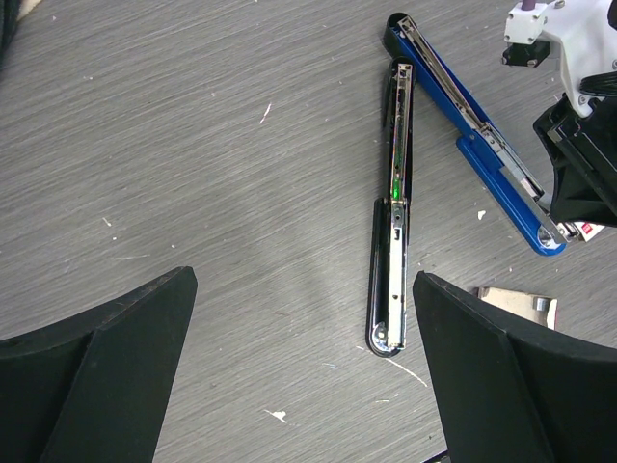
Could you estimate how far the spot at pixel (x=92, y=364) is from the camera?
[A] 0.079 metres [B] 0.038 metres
A
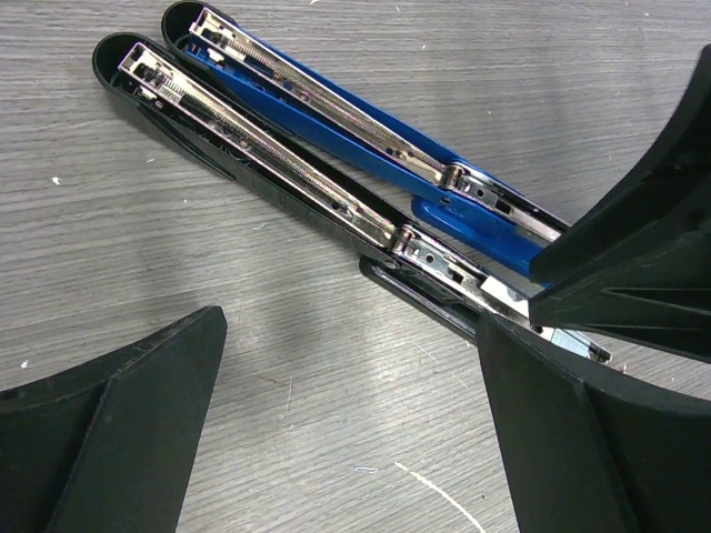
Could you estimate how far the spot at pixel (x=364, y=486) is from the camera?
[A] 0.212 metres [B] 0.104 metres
A
